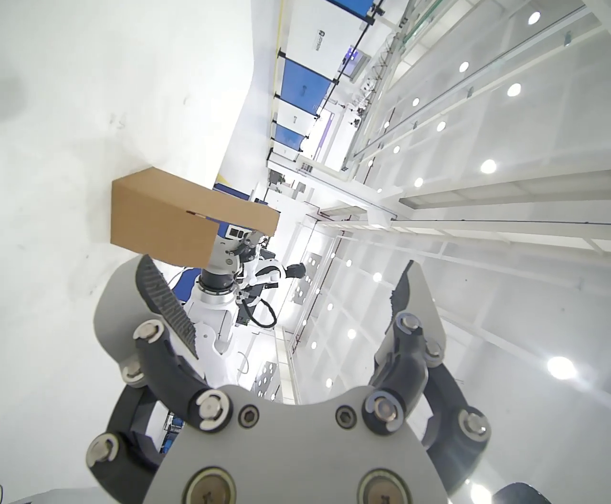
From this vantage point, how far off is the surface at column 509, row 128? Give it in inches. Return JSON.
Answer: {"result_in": 135.2}
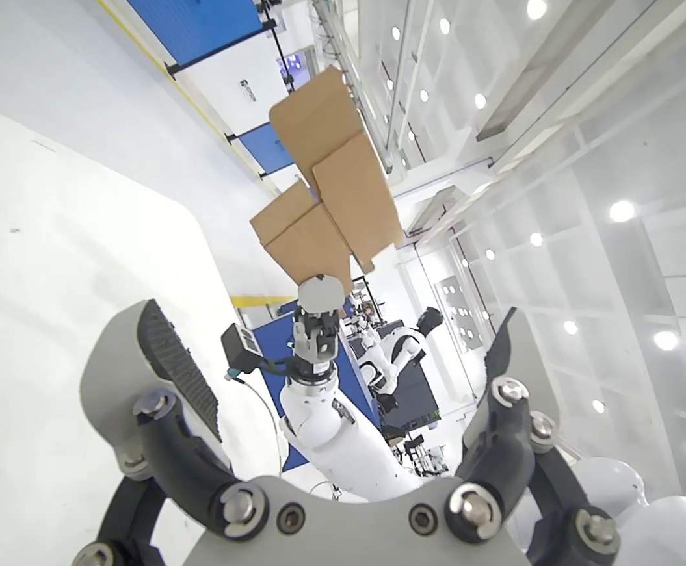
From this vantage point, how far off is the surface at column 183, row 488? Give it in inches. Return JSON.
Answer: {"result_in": 2.5}
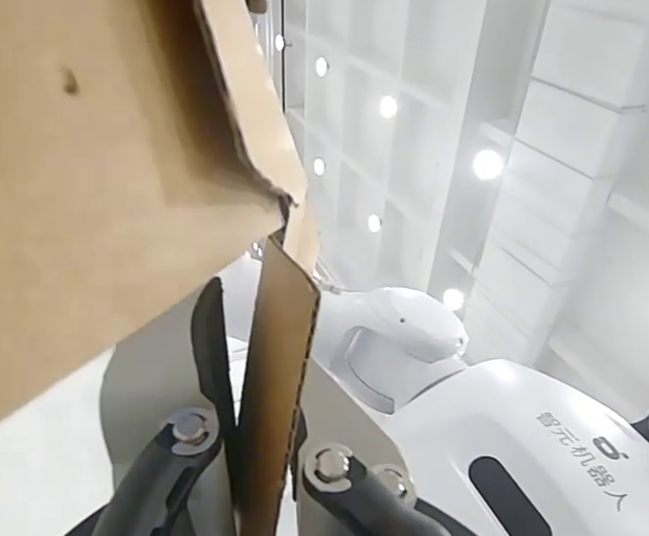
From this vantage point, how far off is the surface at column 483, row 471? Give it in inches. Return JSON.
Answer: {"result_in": 13.2}
